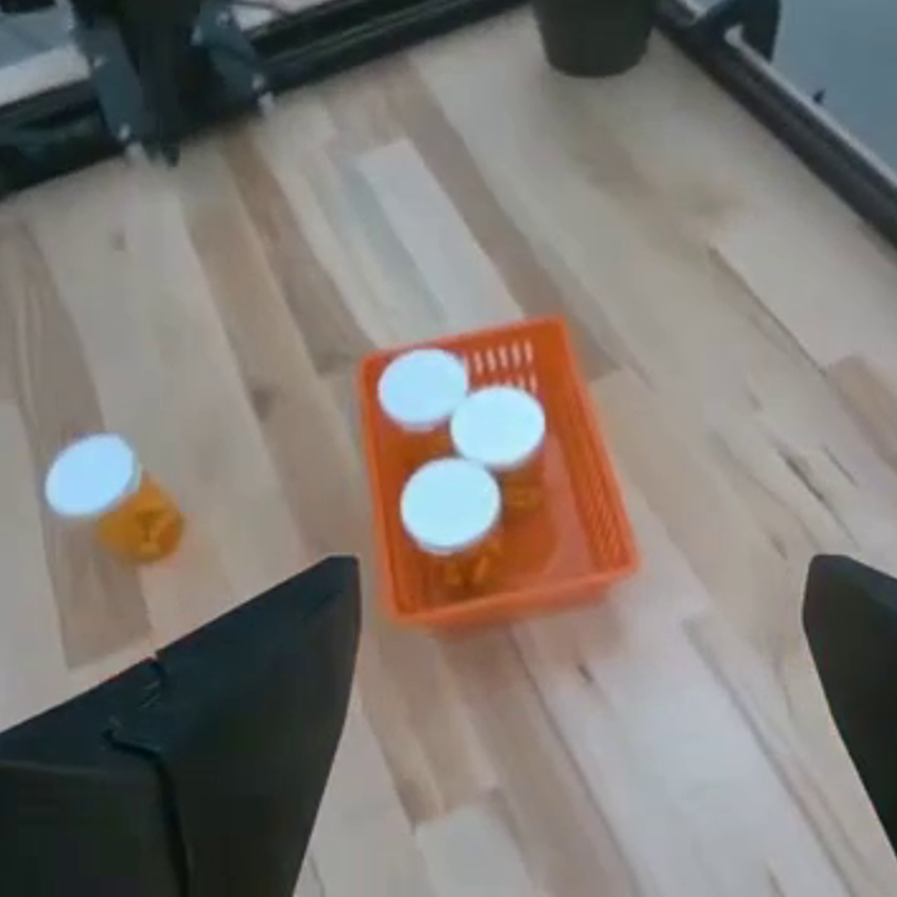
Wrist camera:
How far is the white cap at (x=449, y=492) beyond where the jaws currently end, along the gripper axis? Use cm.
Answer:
24.6
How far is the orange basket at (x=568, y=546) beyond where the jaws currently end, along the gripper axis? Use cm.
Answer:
28.5
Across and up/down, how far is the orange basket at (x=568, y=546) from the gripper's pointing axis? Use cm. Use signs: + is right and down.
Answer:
(2.1, 14.3)
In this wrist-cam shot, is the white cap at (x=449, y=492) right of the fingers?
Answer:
No.
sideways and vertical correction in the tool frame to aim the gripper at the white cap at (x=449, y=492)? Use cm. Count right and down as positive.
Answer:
(-3.7, 9.6)
